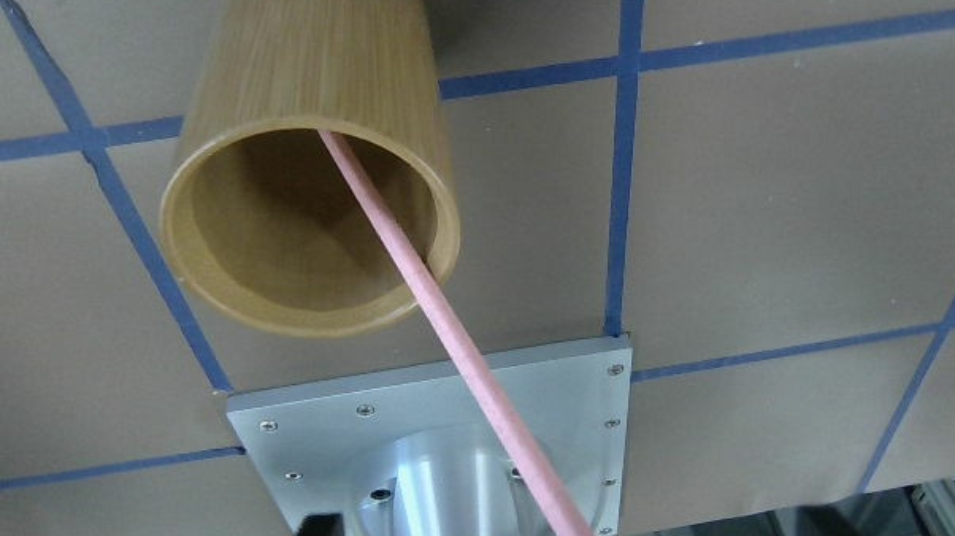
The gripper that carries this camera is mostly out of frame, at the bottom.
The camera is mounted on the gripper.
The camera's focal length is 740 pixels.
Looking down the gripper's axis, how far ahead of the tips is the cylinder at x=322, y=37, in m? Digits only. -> 0.08
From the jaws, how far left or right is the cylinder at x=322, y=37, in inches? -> 3 left
